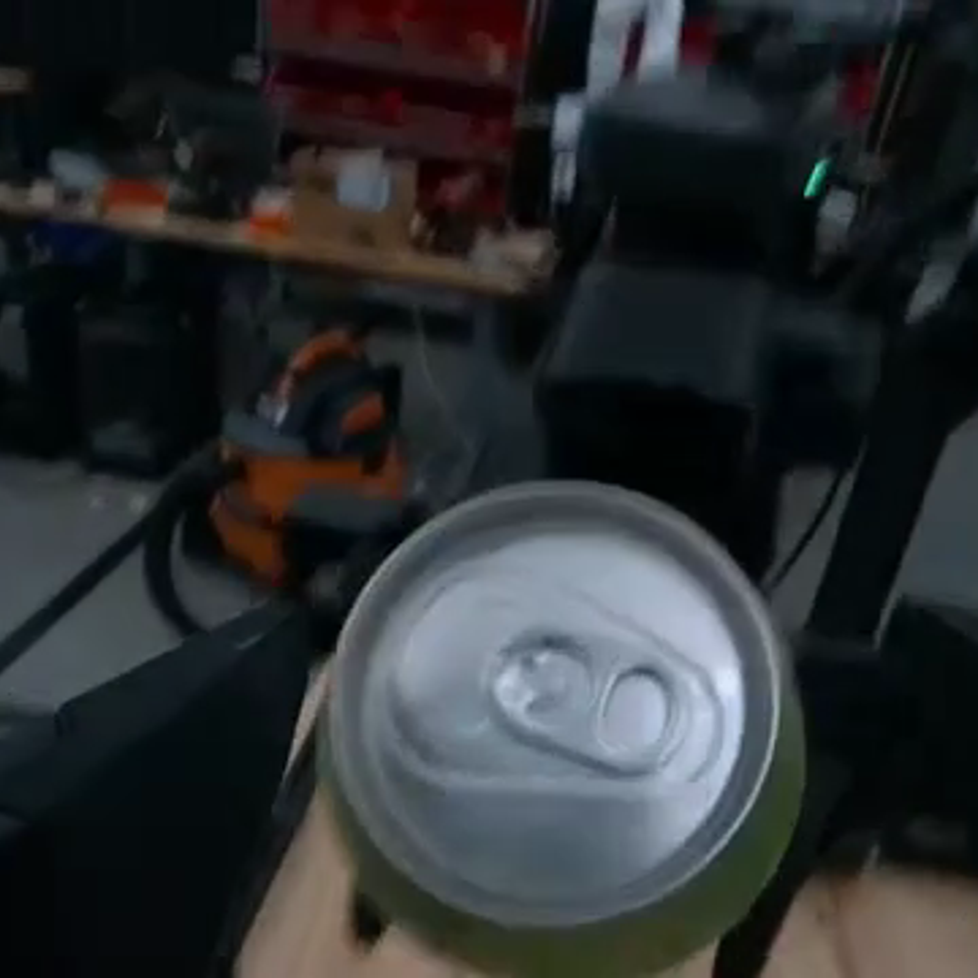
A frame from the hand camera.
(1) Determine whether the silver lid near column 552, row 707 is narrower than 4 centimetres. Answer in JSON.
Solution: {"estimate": false}
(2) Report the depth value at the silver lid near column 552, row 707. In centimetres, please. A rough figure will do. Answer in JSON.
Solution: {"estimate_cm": 12}
